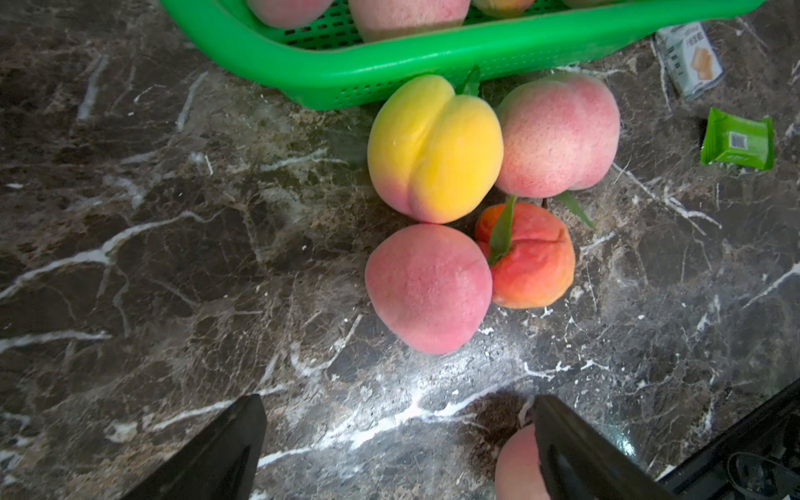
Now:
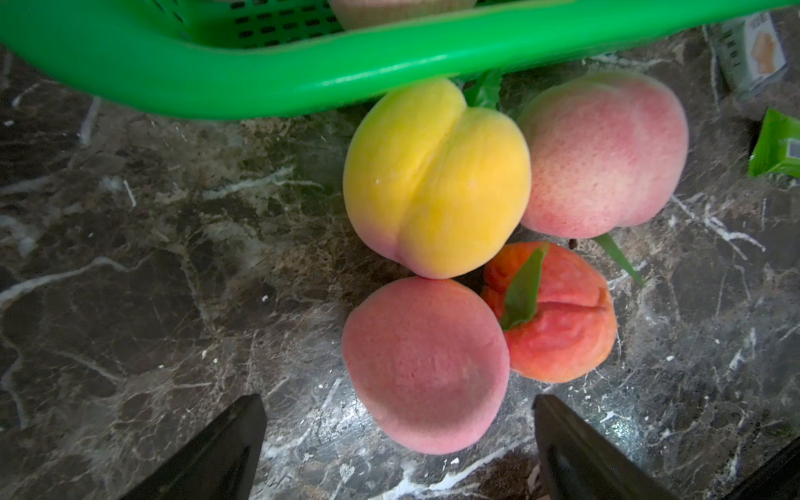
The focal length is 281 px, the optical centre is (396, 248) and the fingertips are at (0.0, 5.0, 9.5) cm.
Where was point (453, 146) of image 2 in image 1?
[445, 117]
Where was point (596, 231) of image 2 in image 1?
[556, 187]
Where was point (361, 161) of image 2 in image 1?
[382, 131]
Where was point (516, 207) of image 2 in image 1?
[493, 162]
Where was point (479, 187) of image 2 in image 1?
[464, 146]
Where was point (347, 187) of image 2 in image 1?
[370, 152]
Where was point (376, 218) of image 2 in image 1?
[392, 169]
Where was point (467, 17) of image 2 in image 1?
[452, 32]
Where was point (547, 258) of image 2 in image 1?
[518, 206]
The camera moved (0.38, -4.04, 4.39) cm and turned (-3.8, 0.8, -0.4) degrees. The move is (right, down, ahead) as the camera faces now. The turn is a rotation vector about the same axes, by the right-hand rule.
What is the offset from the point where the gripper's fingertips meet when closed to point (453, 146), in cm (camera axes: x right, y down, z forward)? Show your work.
Match in image 1: (445, 117)
Lens distortion: small, but non-square pixels can throw off triangulation
Depth ≈ 10.2 cm
Right of the camera ≈ 2.1 cm
Down from the camera ≈ -3.5 cm
Offset = (right, down, depth) − fingertips = (2.1, -3.5, 10.2) − (0.0, 5.0, 9.5) = (2.1, -8.5, 0.7) cm
Between the fingers? no
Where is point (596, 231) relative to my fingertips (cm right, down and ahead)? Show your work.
Match in image 1: (556, 187)
Lens distortion: small
Without the rotation = (556, 187) rotated by (3.8, -0.8, 0.4) degrees = (554, 169)
Parallax in y = 169 − 231 = -62 px
Pixels from centre = 169 − 248 = -79 px
Depth = (focal length × move down − pixels from centre × move ahead) / parallax = (281 × (-4.04) − (-79) × 4.39) / (-62) = (-1135.24 − (-346.81)) / (-62) = -788.43 / (-62) = 12.7 cm
Right of the camera = (x − centre x) × depth / focal length = (596 − 396) × 12.7 / 281 = 9.0 cm
Down from the camera = (y − centre y) × depth / focal length = (231 − 248) × 12.7 / 281 = -0.8 cm
Offset = (right, down, depth) − fingertips = (9.0, -0.8, 12.7) − (0.0, 5.0, 9.5) = (9.0, -5.8, 3.2) cm
Between the fingers? no
